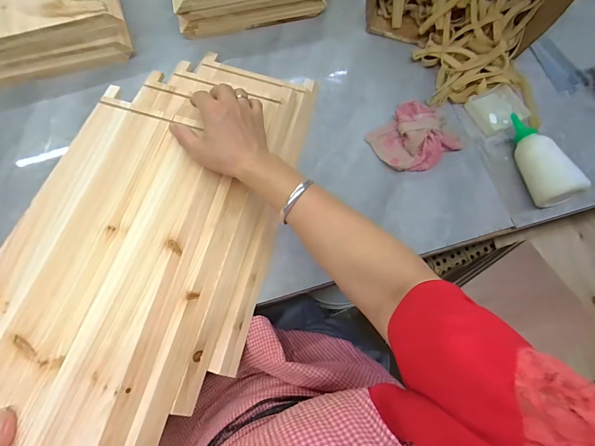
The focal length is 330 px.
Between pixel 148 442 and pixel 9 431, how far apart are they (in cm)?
13.0

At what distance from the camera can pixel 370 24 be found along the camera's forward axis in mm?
578

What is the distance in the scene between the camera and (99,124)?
438 millimetres

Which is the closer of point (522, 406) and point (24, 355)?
point (522, 406)

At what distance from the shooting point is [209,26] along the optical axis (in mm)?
562

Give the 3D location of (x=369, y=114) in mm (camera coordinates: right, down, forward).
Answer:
(115, -171, 525)

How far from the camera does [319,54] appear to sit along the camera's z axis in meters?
0.572

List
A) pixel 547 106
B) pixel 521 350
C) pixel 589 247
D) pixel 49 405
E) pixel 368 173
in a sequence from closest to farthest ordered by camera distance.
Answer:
pixel 521 350 < pixel 49 405 < pixel 368 173 < pixel 547 106 < pixel 589 247

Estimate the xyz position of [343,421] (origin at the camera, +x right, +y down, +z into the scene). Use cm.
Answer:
(3.2, 13.7, 23.0)

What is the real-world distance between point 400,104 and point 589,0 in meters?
0.467

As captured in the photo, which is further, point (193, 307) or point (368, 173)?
point (368, 173)

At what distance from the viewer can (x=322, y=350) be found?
0.469 meters

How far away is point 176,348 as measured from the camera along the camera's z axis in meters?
0.373

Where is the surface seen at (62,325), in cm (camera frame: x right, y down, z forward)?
(-25.6, 11.1, 36.1)

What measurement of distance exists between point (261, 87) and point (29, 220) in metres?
0.357

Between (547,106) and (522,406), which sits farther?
(547,106)

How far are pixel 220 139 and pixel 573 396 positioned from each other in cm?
36.0

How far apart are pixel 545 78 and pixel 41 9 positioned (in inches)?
31.64

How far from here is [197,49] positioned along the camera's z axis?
1.856 feet

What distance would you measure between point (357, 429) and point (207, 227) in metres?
0.279

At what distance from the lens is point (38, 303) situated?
14.55 inches

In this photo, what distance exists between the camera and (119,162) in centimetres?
42.6

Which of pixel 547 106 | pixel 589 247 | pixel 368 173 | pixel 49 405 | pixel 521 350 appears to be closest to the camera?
pixel 521 350
